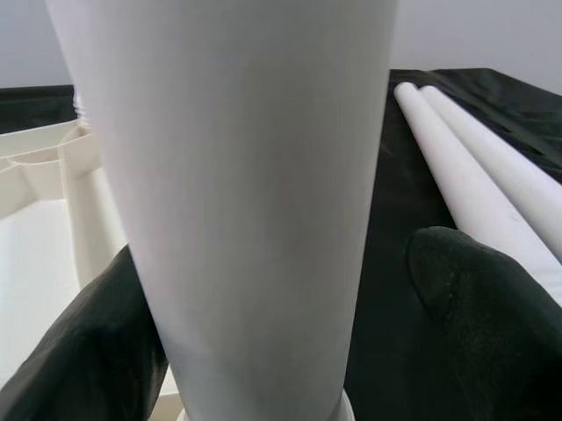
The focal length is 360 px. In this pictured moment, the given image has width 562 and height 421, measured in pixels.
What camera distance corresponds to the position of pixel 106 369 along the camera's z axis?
58 mm

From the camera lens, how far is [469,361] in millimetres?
70

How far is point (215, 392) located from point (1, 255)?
0.971 feet

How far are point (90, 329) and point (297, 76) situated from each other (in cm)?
5.0

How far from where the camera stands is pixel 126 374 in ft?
0.200

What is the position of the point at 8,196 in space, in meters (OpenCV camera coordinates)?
(-0.236, -0.008, 0.306)

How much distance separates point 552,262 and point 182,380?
25.1 centimetres

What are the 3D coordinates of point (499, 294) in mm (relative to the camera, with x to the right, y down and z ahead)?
(40, 16, 66)

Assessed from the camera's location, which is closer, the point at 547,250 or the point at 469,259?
the point at 469,259

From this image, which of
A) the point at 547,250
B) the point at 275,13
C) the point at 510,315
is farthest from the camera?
the point at 547,250

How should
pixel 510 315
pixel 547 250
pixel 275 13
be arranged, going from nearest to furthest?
1. pixel 275 13
2. pixel 510 315
3. pixel 547 250

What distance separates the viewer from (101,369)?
57 mm

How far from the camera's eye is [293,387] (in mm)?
67

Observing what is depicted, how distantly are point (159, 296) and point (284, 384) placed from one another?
28 mm

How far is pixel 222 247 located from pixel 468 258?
5.3 centimetres

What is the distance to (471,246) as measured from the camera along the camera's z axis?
80 mm

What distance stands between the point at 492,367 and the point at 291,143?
0.183 feet

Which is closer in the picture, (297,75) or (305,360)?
(297,75)

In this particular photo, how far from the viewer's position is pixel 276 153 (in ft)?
0.155

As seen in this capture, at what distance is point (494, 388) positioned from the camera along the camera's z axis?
0.064 m

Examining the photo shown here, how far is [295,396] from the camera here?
0.224ft

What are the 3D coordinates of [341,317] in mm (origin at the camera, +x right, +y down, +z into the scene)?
(11, 21, 68)

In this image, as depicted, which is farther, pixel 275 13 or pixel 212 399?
pixel 212 399
